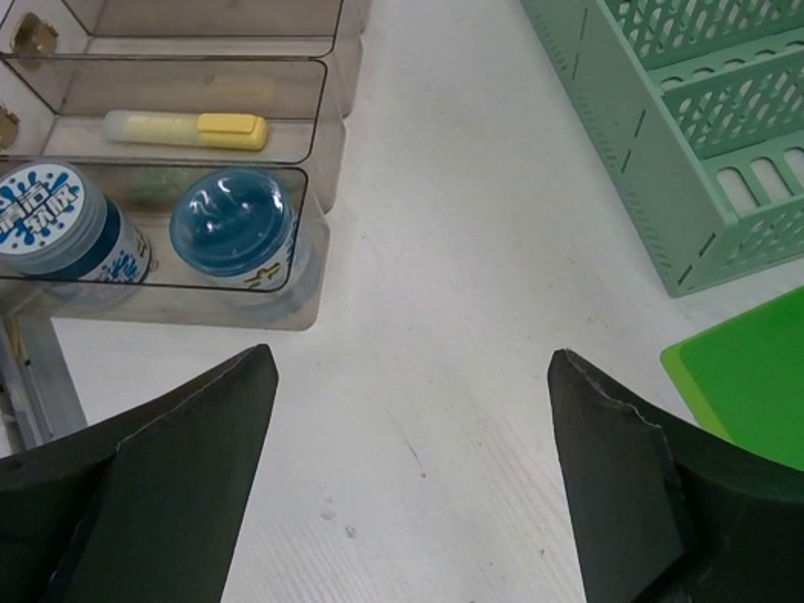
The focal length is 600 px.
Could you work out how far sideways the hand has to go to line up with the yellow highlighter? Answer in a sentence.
It comes to 163 mm to the left.

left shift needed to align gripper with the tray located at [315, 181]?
yes

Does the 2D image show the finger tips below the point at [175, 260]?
Yes.

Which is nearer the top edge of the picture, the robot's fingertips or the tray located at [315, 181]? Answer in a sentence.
The tray located at [315, 181] is closer to the top edge than the robot's fingertips.

